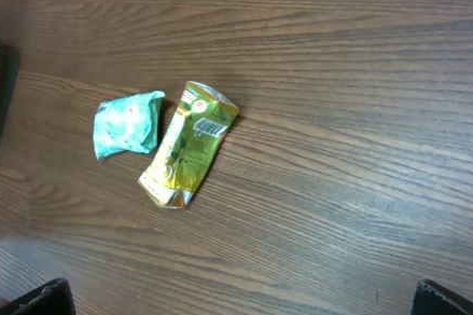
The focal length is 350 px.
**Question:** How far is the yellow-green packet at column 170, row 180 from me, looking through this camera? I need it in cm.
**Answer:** 36.6 centimetres

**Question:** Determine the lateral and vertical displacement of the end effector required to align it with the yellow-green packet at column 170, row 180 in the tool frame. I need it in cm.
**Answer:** left by 7.5 centimetres, down by 9.1 centimetres

